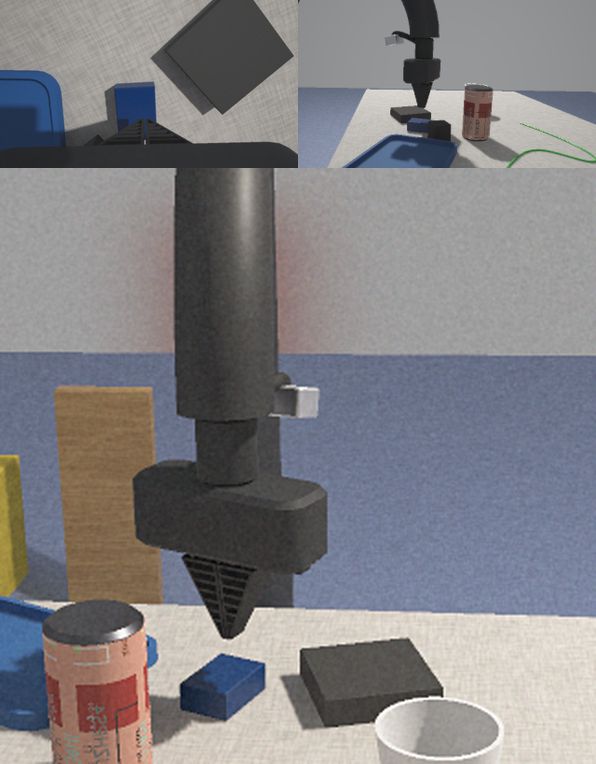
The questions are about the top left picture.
What is the depth value of the box at (229, 50)?
1) 12.7 cm
2) 18.1 cm
Answer: 2
Give the depth of the block at (134, 103) relative to the camera.
1) 10.1 cm
2) 2.9 cm
3) 19.1 cm
4) 5.4 cm
Answer: 3
checking depth order, the spot at pixel (114, 127) or the spot at pixel (54, 15) nearer the camera?
1) the spot at pixel (54, 15)
2) the spot at pixel (114, 127)
Answer: 1
what depth is the spot at pixel (121, 102) at
1) 91.2 cm
2) 19.0 cm
3) 41.7 cm
4) 8.7 cm
Answer: 2
How far into the scene is the spot at pixel (107, 94), counting from the camera?
1) 14.5 cm
2) 21.2 cm
3) 9.9 cm
Answer: 2
Give me the depth of the spot at pixel (6, 48).
1) 19.9 cm
2) 8.9 cm
3) 13.3 cm
Answer: 1
Find the depth of the spot at pixel (47, 71).
1) 34.3 cm
2) 96.4 cm
3) 57.5 cm
4) 20.5 cm
Answer: 4
Give the depth of the spot at pixel (4, 69) relative to the camera.
1) 12.1 cm
2) 20.4 cm
Answer: 2
